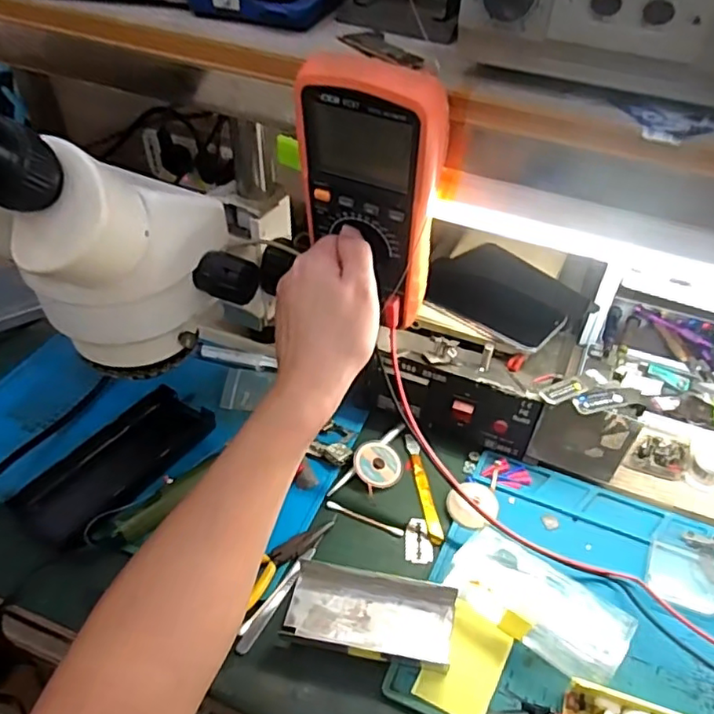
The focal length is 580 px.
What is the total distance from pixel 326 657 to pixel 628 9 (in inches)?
17.18

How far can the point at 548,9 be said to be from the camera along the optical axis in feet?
1.142

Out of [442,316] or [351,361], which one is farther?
[442,316]

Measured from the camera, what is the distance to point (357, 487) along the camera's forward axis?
1.662 feet

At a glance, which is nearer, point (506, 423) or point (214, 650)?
point (214, 650)

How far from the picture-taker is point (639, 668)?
0.385 meters

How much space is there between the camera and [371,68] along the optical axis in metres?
0.357

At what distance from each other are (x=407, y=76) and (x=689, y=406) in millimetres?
456

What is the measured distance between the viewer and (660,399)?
0.603m

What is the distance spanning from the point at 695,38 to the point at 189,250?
0.316 m

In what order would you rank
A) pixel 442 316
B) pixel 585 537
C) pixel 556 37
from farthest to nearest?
pixel 442 316
pixel 585 537
pixel 556 37

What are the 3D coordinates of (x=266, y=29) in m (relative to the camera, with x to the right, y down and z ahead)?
(-0.062, -0.226, 0.453)

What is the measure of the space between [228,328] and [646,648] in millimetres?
502

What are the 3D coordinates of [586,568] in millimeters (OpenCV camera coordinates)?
(187, 172, 443)

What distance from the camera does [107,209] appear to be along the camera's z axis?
324 mm

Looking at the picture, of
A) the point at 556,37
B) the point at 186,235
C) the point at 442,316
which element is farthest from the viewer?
the point at 442,316

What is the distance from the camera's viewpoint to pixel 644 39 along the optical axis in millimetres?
337

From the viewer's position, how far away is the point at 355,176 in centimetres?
39.3

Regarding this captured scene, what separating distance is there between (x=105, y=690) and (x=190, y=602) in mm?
57

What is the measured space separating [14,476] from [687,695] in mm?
556

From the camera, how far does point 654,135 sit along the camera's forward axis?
1.116ft

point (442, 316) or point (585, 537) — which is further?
point (442, 316)

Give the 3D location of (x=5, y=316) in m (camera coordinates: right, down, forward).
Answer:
(-0.378, -0.038, 0.666)
